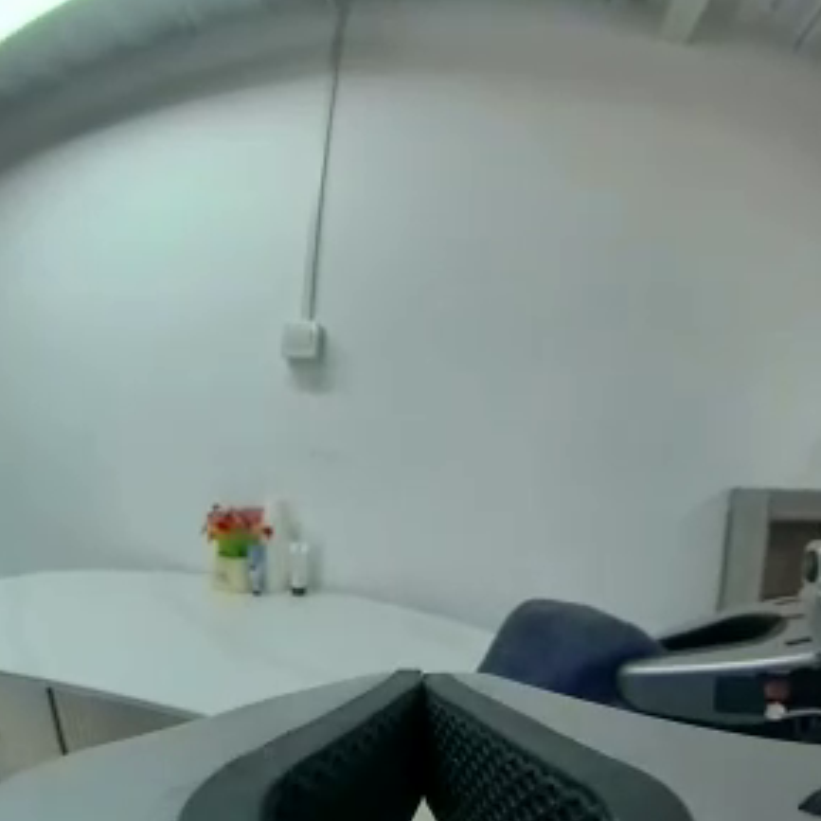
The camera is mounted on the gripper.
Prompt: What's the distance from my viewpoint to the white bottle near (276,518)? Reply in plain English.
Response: From the lens, the white bottle near (276,518) is about 0.926m away.

